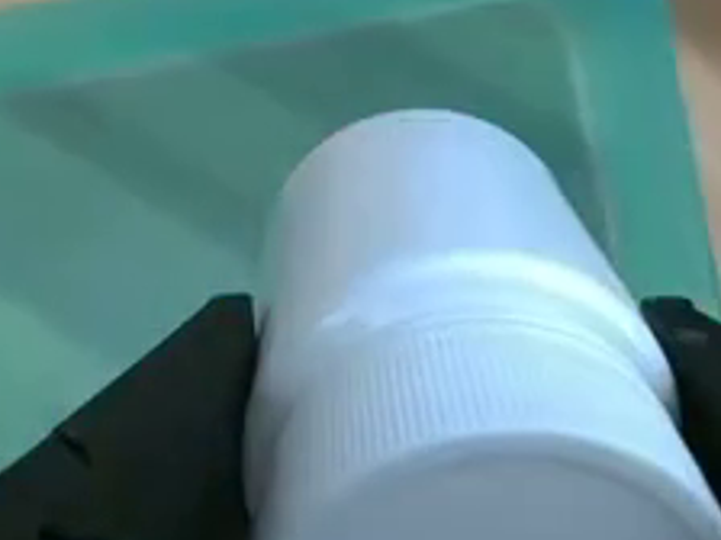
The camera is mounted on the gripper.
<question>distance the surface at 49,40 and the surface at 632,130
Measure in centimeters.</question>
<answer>Approximately 16.4 cm.</answer>
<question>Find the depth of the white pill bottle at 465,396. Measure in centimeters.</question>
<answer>It's 7.0 cm away.</answer>
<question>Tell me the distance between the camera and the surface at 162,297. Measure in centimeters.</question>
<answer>Depth: 29.4 cm.</answer>
